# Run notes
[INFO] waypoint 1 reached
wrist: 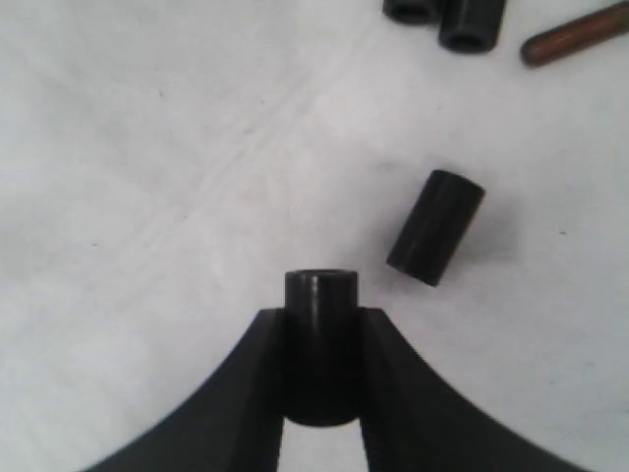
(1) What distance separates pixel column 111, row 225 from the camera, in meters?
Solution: 0.159
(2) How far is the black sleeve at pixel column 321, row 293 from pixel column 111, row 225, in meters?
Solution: 0.086
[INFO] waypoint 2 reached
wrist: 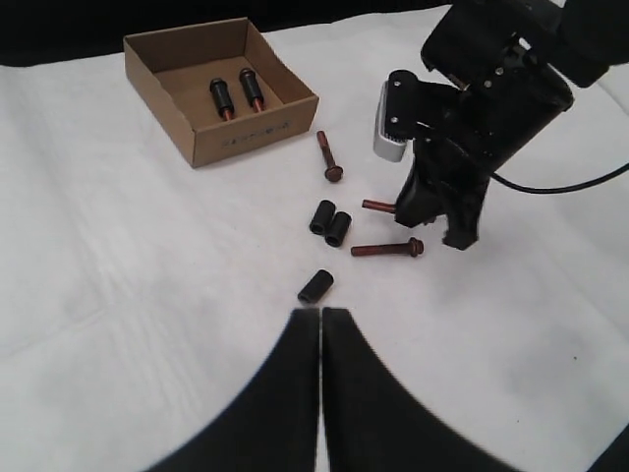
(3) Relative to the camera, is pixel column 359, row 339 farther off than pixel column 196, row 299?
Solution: No.
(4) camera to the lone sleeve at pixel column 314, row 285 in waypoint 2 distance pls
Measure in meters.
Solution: 0.431
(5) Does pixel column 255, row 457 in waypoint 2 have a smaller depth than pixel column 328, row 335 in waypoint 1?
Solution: Yes.
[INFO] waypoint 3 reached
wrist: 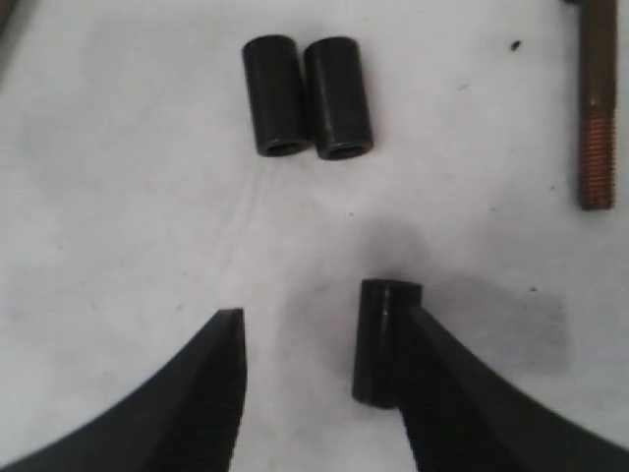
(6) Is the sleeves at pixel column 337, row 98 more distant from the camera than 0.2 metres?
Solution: No.
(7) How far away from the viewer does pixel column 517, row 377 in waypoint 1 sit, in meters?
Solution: 0.162
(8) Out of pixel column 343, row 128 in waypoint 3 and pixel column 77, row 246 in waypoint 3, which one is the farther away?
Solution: pixel column 77, row 246 in waypoint 3
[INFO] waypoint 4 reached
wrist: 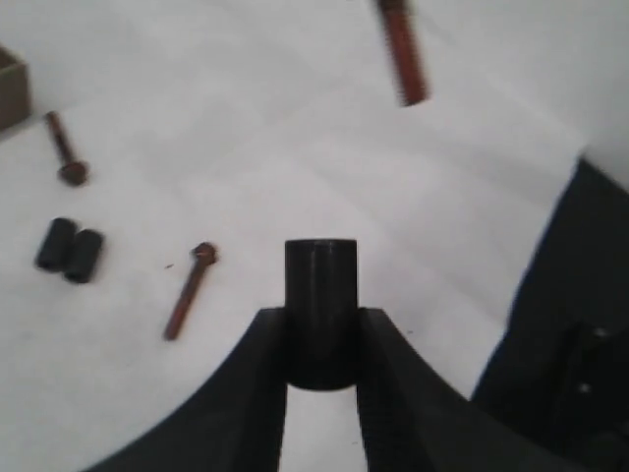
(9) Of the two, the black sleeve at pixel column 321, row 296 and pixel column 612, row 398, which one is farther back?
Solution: pixel column 612, row 398
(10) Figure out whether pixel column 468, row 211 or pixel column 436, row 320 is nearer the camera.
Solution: pixel column 436, row 320
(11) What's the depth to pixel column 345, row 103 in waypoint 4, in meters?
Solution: 0.518
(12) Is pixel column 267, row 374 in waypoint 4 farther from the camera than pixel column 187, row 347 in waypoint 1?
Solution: No.
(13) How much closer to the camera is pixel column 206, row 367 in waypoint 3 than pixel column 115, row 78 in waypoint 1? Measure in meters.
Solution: 0.068
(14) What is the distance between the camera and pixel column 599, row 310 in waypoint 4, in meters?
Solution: 0.478
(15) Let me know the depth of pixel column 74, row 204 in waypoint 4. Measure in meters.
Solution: 0.357
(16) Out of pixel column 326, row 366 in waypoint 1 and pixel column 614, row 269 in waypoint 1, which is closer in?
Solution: pixel column 326, row 366 in waypoint 1
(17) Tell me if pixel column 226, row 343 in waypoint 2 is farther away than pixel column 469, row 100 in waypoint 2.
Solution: Yes.
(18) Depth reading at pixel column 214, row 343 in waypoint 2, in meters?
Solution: 0.395
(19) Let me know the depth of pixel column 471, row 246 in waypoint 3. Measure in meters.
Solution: 0.145
